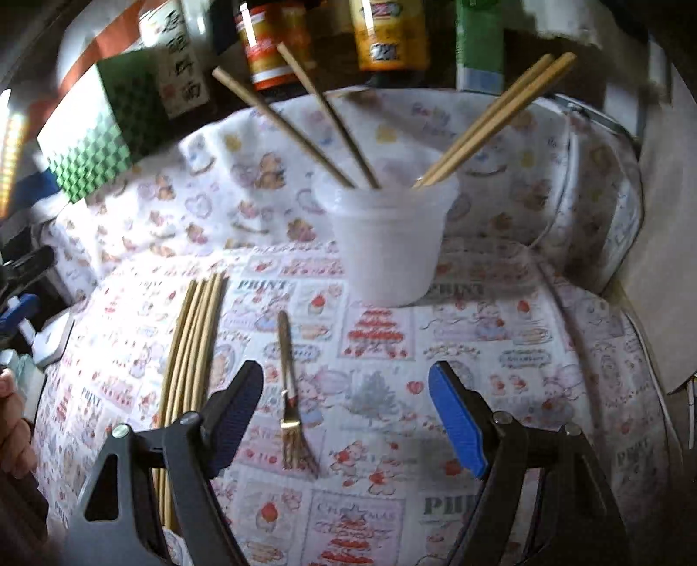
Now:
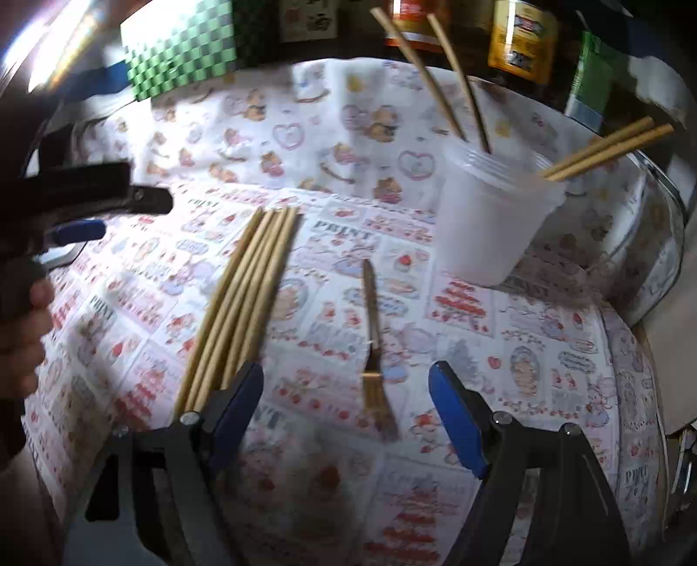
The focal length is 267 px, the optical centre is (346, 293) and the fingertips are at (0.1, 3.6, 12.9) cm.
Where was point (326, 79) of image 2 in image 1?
[208, 147]
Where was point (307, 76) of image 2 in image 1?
[193, 149]
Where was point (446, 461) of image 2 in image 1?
[370, 491]
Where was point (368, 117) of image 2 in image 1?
[255, 170]
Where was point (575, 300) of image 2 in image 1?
[518, 287]
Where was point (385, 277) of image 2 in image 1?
[300, 324]
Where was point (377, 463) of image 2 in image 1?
[306, 497]
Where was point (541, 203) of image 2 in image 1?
[428, 212]
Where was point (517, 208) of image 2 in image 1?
[403, 228]
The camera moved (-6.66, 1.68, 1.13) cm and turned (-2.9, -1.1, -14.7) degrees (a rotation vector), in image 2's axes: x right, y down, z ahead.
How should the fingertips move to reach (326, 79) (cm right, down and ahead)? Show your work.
Same point in image 1: (208, 147)
Lens distortion: too large to triangulate
Depth: about 18.0 cm
Right of the camera: about -1.7 cm
Down from the camera: about -19.1 cm
From the fingertips = (right, down, depth) - fingertips = (-1.7, -19.1, 18.0) - (0.1, 3.6, 12.9) = (-1.8, -22.7, 5.1) cm
Would the fingertips close on that exact spot? no
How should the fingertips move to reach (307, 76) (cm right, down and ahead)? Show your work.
Same point in image 1: (193, 149)
Lens distortion: too large to triangulate
Depth: about 18.0 cm
Right of the camera: about -3.5 cm
Down from the camera: about -19.6 cm
From the fingertips = (right, down, depth) - fingertips = (-3.5, -19.6, 18.0) - (0.1, 3.6, 12.9) = (-3.6, -23.2, 5.1) cm
Would the fingertips close on that exact spot? no
